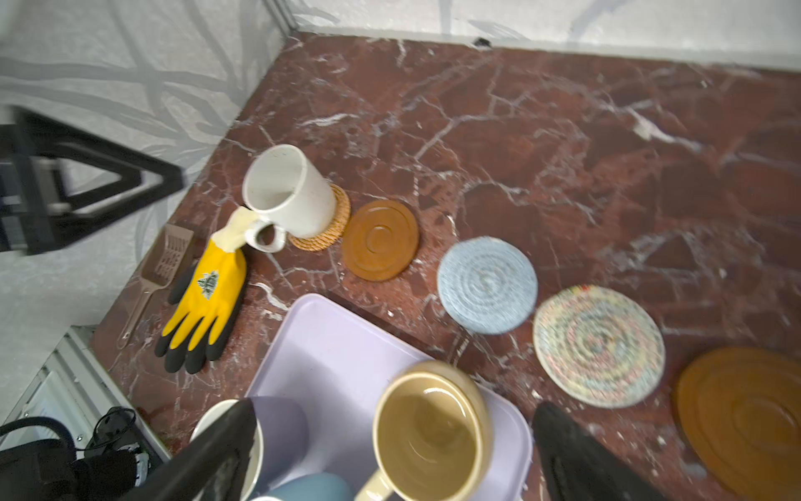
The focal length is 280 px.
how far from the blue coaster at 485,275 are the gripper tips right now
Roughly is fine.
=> Looks like 26 centimeters.
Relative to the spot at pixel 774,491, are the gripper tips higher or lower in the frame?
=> The gripper tips are higher in the frame.
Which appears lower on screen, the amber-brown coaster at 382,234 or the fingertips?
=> In the picture, the fingertips appear lower than the amber-brown coaster at 382,234.
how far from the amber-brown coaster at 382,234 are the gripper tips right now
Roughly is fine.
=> Looks like 30 centimeters.
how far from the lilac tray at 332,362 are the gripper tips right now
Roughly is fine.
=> Looks like 28 centimeters.
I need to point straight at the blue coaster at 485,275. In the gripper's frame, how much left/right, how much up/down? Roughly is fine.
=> The sideways and vertical offset from the gripper's axis to the blue coaster at 485,275 is 11 centimeters right and 8 centimeters down.
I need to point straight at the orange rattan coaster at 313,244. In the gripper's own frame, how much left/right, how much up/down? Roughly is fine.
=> It's 11 centimeters left and 9 centimeters down in the gripper's frame.
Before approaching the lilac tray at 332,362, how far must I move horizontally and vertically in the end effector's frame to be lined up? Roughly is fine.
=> The in-plane displacement from the gripper axis to the lilac tray at 332,362 amounts to 7 centimeters left and 18 centimeters down.
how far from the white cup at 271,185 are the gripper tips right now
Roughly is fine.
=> Looks like 36 centimeters.
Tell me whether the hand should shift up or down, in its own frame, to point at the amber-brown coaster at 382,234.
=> In the gripper frame, pointing straight at the amber-brown coaster at 382,234 requires the gripper to move down.
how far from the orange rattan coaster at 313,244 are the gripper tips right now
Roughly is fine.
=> Looks like 34 centimeters.
